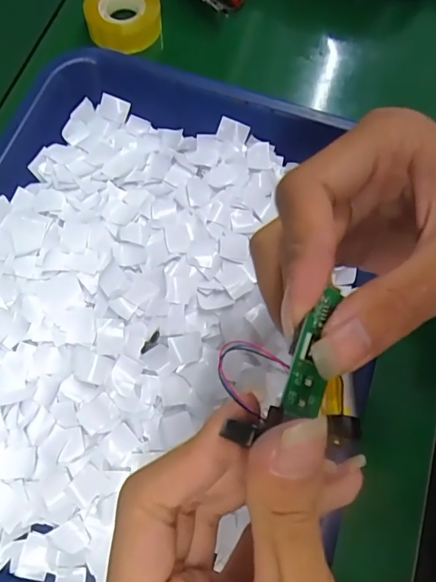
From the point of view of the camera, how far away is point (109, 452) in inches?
9.51

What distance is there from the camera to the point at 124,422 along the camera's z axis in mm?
243

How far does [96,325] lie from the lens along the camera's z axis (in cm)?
24.6

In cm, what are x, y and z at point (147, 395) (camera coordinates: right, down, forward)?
(-3.9, 5.6, 24.2)

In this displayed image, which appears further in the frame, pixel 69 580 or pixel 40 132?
pixel 40 132

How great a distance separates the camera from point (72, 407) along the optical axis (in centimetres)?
24.3

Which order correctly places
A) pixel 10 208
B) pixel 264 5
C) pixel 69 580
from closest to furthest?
pixel 69 580 → pixel 10 208 → pixel 264 5

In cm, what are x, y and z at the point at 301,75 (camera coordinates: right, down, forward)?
(6.9, -17.8, 37.0)

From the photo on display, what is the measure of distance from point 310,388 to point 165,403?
0.422 feet

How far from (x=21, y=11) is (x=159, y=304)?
0.341 meters

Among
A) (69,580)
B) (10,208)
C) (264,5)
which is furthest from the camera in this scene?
(264,5)

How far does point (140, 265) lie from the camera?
25.2 cm

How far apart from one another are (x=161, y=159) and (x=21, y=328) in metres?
0.138

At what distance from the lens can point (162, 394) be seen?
246mm

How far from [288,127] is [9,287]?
0.661 ft

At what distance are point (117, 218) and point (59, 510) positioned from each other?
16.1 cm

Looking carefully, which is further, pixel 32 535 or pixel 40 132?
pixel 40 132

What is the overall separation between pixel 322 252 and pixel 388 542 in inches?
7.68

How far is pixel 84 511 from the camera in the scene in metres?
0.234

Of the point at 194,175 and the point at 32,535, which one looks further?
the point at 194,175

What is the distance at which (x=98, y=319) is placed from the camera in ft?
0.805

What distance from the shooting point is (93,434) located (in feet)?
0.791

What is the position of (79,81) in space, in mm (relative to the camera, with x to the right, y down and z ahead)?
(-96, -145, 302)
